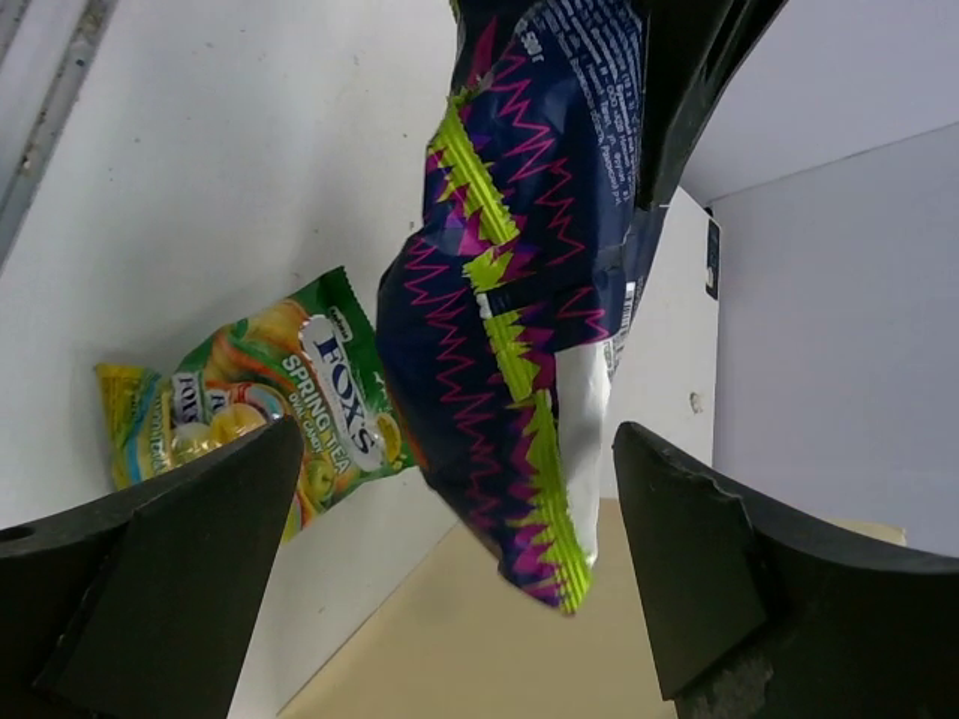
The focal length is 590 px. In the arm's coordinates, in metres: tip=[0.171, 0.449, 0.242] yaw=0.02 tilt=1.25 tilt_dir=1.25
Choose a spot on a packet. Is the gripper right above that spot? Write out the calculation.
Packet: at (301, 358)
Going straight down, the gripper lands at: (413, 438)
Gap right in the image ~ 0.051 m, ignoring height (the point only appears left of the landing spot because of the viewpoint)
Gap up in the image ~ 0.058 m
Image right, in the arm's axes = (cos(yaw), sin(yaw)) = (cos(0.02), sin(0.02)) = (1.000, 0.020)
Image up, in the arm's axes = (-sin(yaw), cos(yaw)) = (-0.020, 1.000)
Move = gap right * image right + gap up * image up = 0.051 * (1.000, 0.020) + 0.058 * (-0.020, 1.000) = (0.050, 0.059) m
New position = tip + move = (0.171, 0.449) + (0.050, 0.059) = (0.221, 0.508) m
Distance to move = sqrt(0.050**2 + 0.059**2) = 0.077 m
Lined up (within 0.02 m)? 0.077 >= 0.02, so no
